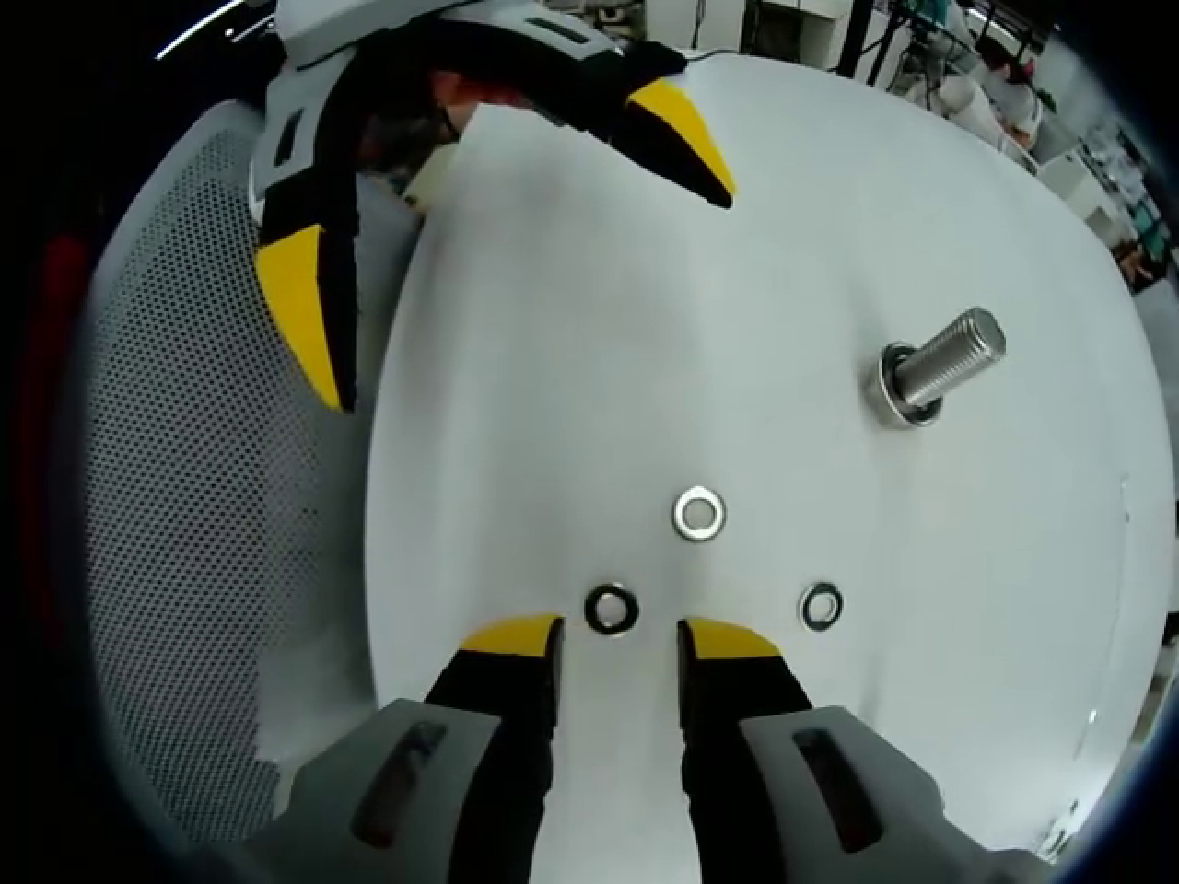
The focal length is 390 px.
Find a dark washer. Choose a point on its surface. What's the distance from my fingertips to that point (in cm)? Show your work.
Where the fingertips would meet: at (614, 629), depth ≈ 12.5 cm
Dark washer: at (608, 610), depth ≈ 13.2 cm
Ahead = object depth − fingertip depth = 13.2 − 12.5 = 0.7 cm
Right of the fingertips ≈ -0.2 cm
Down from the fingertips ≈ -0.5 cm
Total distance = √(ahead² + right² + down²) = √(0.7² + (-0.2)² + (-0.5)²) = 0.9 cm
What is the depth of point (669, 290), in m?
0.157
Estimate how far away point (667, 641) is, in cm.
12.8
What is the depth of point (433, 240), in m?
0.181
